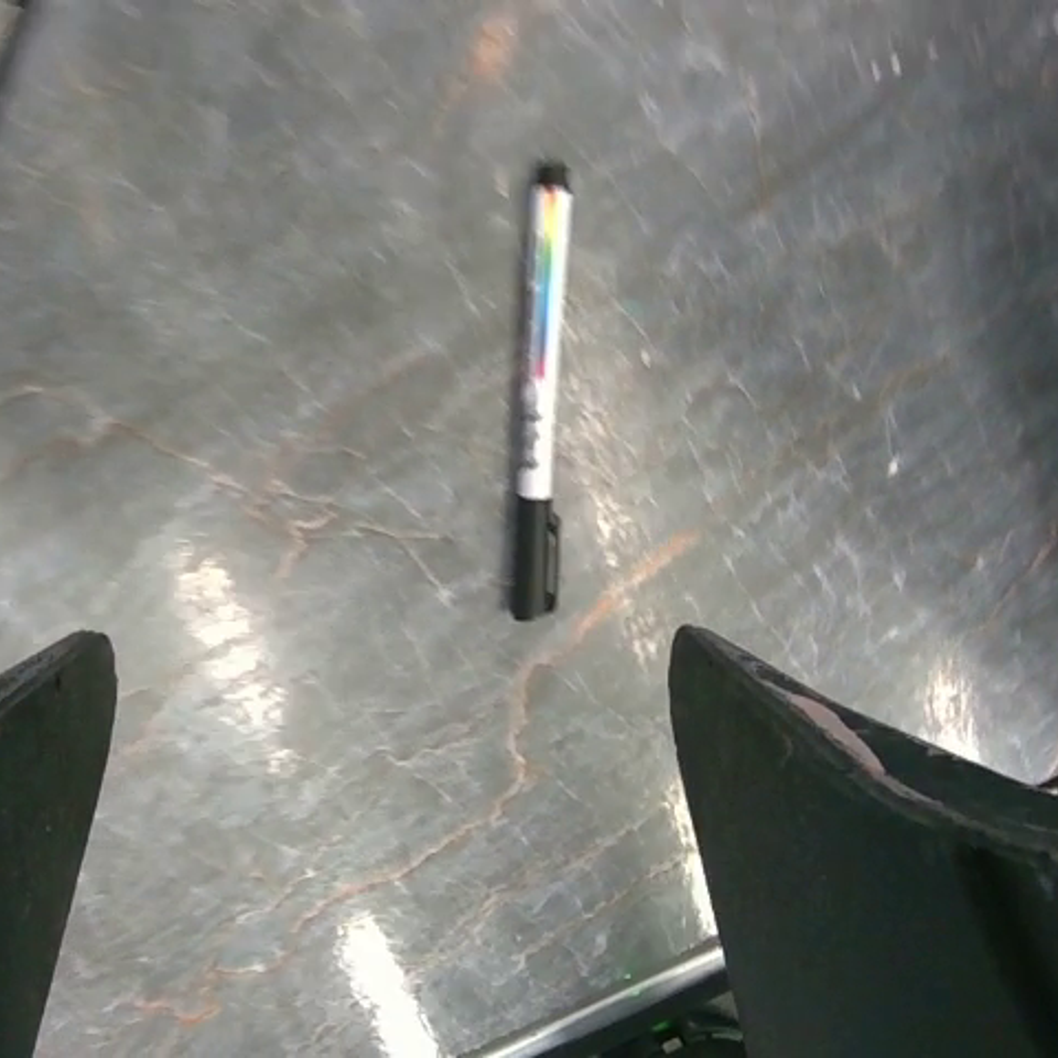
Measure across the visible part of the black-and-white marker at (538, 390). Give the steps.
Physical size ≈ 14.3 cm
Opposite edges: (530, 620), (546, 162)
Size in pixels = √((546 - 530)² + (620 - 162)²) = 458 px
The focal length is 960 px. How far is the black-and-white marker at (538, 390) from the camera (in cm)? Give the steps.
Distance from the camera = focal length · physical size / size in pixels = 960 · 14.3 / 458 = 30.0 cm
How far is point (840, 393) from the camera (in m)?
0.33
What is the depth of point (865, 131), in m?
0.30
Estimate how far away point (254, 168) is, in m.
0.27
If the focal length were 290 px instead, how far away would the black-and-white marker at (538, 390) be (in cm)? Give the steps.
Distance from the camera = focal length · physical size / size in pixels = 290 · 14.3 / 458 = 9.1 cm
